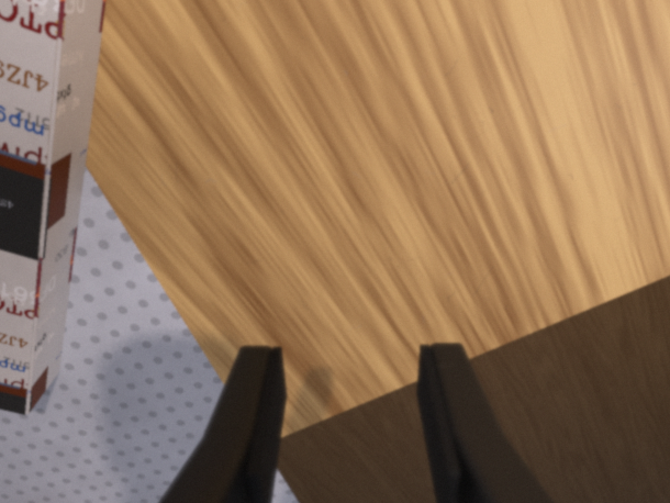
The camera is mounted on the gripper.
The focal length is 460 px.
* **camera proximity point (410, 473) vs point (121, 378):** Point (121, 378).
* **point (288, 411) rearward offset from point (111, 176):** 6.4cm.
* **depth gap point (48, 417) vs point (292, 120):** 7.5cm.
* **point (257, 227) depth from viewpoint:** 19.3cm.
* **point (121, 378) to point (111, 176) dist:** 10.8cm.
